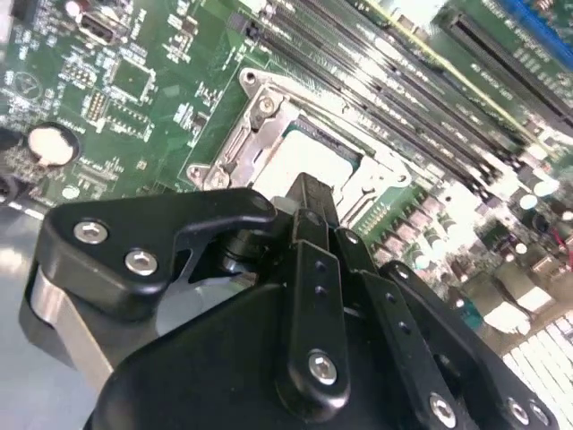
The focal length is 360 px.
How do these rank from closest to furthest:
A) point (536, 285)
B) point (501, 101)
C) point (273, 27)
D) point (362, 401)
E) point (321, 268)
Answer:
point (362, 401)
point (321, 268)
point (273, 27)
point (501, 101)
point (536, 285)

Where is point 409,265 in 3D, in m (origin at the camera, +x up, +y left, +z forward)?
(-0.033, -0.078, 0.222)

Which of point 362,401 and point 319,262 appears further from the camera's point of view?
point 319,262

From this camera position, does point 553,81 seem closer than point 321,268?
No

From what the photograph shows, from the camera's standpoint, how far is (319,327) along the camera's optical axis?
0.07 meters

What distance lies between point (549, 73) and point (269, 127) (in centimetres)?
13.5

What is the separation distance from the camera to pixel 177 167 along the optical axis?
187 millimetres

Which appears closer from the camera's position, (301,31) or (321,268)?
(321,268)

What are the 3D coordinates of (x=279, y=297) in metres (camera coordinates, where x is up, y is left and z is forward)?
(-0.020, 0.001, 0.084)

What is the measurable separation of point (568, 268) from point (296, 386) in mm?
223

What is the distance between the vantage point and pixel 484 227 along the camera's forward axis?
212 millimetres

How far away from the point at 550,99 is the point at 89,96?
8.54 inches

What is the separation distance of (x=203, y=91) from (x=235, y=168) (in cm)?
4.0

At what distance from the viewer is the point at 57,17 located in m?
0.15

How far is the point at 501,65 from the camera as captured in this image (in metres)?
0.16

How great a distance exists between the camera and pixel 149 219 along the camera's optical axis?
82 mm

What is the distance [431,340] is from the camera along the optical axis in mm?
100

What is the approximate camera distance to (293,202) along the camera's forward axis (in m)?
0.14

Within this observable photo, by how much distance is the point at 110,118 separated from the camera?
17.3cm

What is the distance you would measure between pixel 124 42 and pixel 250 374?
15.4cm

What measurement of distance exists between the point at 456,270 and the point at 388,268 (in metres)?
0.13

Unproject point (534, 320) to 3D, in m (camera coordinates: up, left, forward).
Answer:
(-0.065, -0.151, 0.211)

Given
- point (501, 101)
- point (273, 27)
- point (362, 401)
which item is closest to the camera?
point (362, 401)
